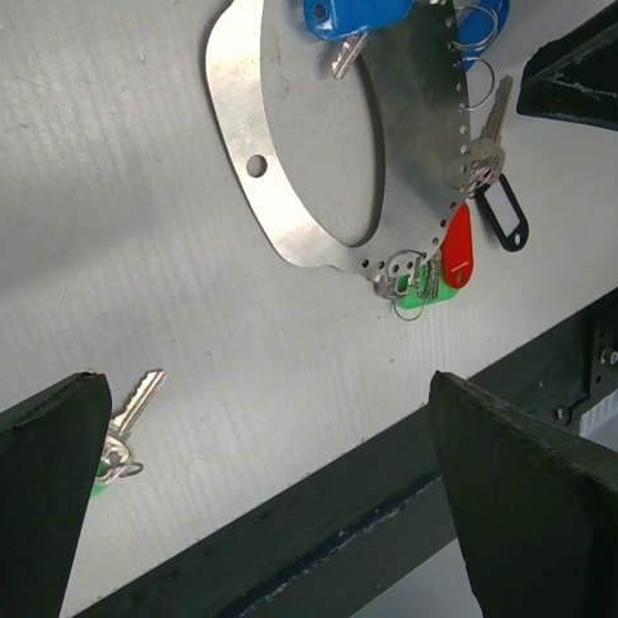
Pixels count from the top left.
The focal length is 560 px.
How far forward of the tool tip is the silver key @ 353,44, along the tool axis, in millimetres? 156 millimetres
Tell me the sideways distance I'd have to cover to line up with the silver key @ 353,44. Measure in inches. 1.4 inches to the right
